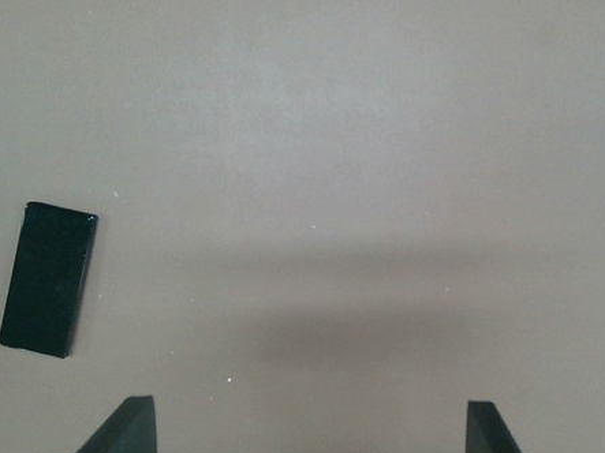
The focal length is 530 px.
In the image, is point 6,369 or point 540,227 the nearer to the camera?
point 540,227

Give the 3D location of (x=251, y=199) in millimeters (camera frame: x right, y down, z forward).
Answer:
(-53, -28, 569)

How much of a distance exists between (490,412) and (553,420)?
0.541 meters

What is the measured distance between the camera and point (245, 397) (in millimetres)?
595

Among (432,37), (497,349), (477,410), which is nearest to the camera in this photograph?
(477,410)

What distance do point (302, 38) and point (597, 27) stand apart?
31.6 centimetres

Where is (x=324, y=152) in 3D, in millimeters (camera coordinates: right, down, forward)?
(24, -79, 560)

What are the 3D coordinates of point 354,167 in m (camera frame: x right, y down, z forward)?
(0.056, -0.063, 0.561)

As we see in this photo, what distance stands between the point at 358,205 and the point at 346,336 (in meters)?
0.145

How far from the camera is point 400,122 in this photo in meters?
0.554

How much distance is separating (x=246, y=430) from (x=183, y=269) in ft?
0.636

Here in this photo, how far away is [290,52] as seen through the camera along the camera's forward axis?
550 millimetres

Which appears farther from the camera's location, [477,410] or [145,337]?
[145,337]

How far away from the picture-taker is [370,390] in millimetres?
588

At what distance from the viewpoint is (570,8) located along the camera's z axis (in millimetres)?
533

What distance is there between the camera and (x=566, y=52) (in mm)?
538

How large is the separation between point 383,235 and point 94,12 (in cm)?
37.5

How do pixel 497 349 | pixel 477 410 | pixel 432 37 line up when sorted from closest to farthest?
1. pixel 477 410
2. pixel 432 37
3. pixel 497 349

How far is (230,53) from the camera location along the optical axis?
553 mm

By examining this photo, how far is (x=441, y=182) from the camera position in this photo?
0.559 metres

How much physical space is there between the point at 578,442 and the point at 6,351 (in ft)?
2.128

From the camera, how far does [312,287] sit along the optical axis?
57.7cm
